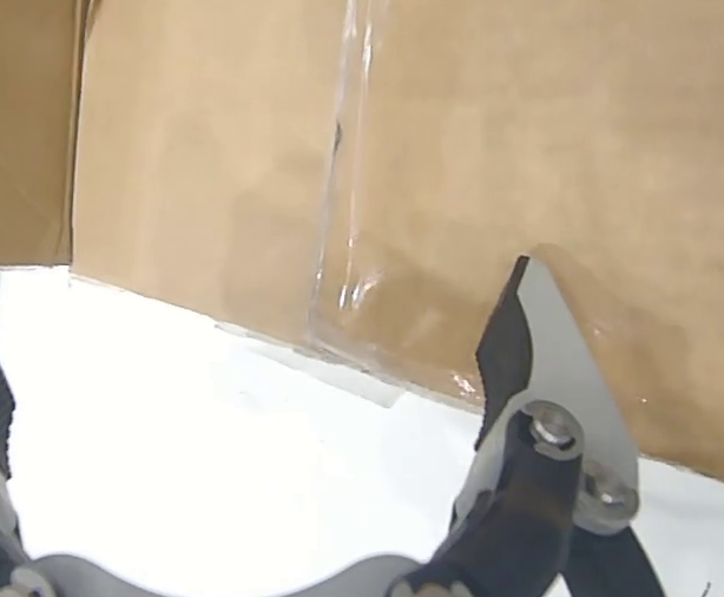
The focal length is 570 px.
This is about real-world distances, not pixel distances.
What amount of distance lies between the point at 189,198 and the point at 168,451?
29.8 centimetres

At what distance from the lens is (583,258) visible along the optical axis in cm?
13.1

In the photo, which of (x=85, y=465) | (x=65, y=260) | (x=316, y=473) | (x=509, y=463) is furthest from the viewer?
(x=85, y=465)

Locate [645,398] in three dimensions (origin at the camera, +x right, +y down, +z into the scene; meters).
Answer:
(0.056, 0.020, 0.130)

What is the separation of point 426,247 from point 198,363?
0.297 m

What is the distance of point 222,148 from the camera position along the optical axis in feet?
0.586

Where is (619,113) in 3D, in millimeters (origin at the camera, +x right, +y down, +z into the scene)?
(52, -38, 124)

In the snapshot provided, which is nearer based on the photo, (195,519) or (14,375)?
(195,519)

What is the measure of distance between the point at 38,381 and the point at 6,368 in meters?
0.056

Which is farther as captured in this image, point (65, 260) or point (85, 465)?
point (85, 465)

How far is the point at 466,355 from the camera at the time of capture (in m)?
0.145

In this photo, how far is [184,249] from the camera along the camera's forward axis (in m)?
0.193

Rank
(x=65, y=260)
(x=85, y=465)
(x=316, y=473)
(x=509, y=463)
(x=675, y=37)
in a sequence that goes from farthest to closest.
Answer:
(x=85, y=465) > (x=316, y=473) > (x=65, y=260) > (x=675, y=37) > (x=509, y=463)

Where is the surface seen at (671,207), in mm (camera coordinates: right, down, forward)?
(60, -18, 123)

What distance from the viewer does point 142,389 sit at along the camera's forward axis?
0.433m

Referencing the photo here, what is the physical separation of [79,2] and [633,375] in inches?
8.94

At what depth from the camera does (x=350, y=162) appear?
0.150 meters

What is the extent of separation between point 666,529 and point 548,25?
24.7 cm

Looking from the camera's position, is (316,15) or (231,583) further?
(231,583)

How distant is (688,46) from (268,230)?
0.111 metres

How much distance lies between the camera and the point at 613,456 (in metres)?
0.096

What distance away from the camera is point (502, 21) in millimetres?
130

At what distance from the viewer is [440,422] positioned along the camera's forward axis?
0.330 m
